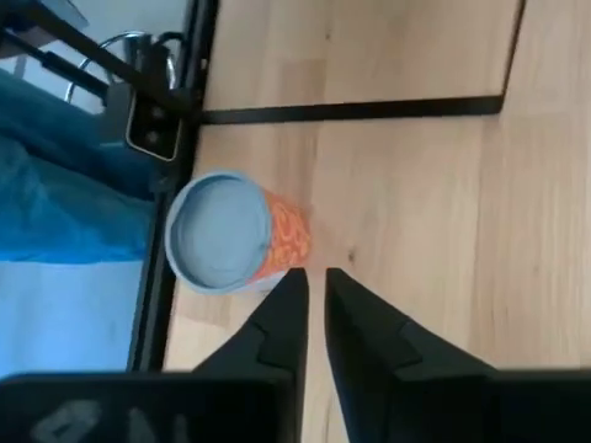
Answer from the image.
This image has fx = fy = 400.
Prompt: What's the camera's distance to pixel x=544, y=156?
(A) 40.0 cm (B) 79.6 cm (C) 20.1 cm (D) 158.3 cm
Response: C

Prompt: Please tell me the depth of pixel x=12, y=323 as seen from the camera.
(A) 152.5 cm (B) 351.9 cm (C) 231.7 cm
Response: A

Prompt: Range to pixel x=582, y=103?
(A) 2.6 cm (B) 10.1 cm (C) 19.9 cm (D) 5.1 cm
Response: C

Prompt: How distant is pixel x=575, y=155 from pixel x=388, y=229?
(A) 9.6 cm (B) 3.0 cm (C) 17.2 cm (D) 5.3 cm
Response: A

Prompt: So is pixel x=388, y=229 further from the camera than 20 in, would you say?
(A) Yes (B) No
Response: B

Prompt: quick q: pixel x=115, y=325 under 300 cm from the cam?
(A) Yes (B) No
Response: A

